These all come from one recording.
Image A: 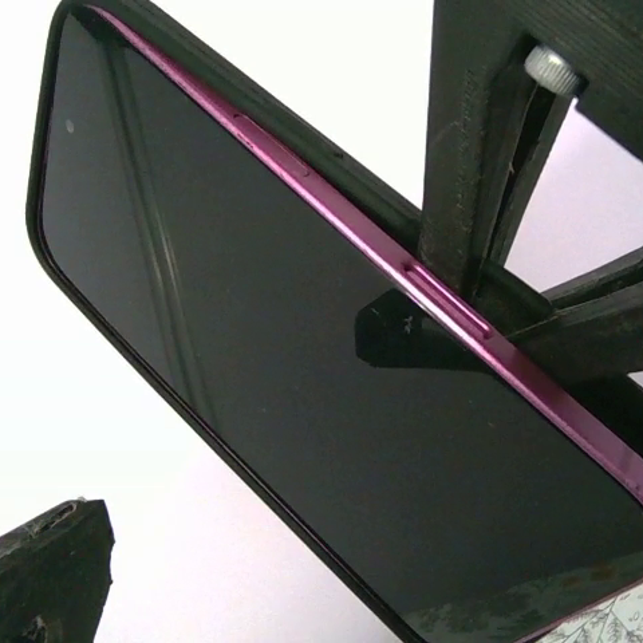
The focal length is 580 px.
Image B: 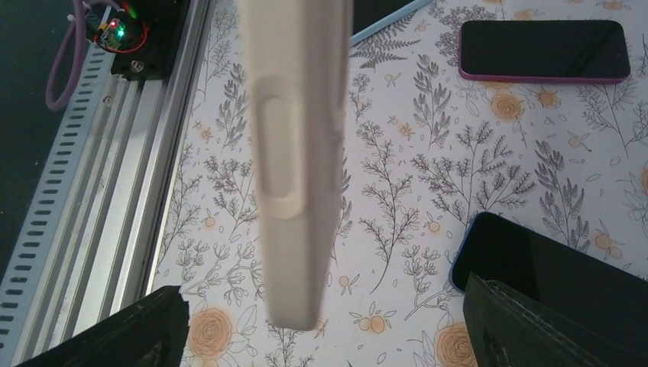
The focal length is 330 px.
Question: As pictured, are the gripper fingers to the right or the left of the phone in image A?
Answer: left

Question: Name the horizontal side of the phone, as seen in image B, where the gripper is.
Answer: left

